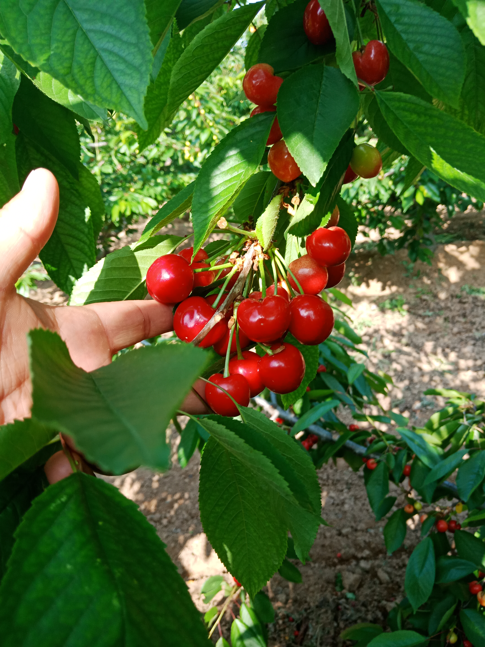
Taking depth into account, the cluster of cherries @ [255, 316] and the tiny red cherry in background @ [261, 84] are four inches apart.
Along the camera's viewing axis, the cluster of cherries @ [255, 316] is ten inches out.
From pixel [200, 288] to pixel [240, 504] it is four inches.
